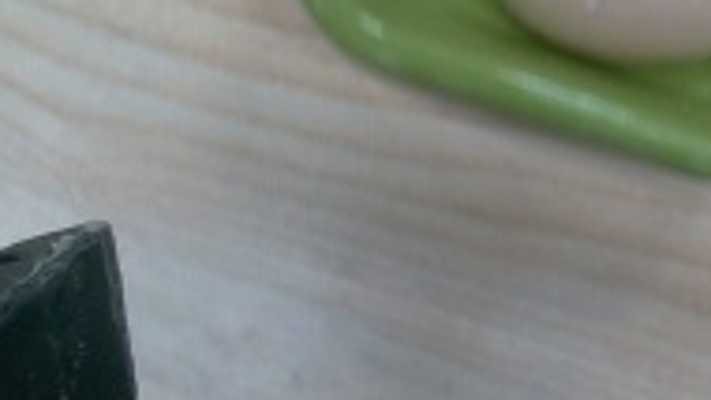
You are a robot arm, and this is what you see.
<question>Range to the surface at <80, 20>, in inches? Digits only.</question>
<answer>6.5</answer>
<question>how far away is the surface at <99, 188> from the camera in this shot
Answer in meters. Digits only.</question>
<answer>0.174</answer>
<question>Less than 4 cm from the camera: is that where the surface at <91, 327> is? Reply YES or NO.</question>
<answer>NO</answer>
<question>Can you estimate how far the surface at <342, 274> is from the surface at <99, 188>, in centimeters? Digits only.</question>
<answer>5.2</answer>
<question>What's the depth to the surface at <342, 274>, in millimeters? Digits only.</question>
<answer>172</answer>
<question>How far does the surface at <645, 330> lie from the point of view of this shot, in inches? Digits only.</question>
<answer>6.5</answer>
